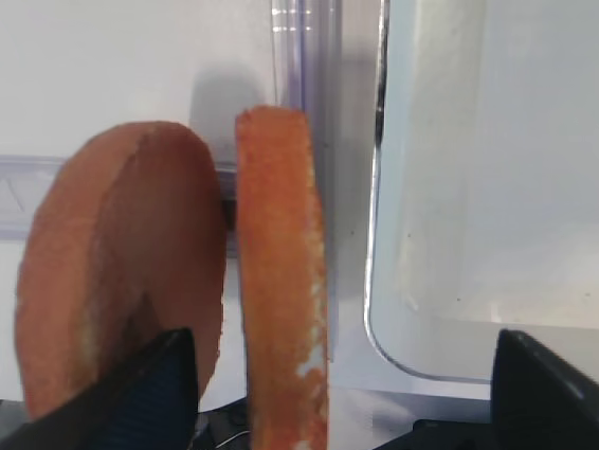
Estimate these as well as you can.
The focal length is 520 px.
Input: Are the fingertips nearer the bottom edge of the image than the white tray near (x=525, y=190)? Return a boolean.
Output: True
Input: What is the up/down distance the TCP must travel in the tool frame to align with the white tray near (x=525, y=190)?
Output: Up: 1.7 cm
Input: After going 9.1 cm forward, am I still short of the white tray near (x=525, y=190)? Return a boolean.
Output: False
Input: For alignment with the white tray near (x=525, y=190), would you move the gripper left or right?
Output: Right
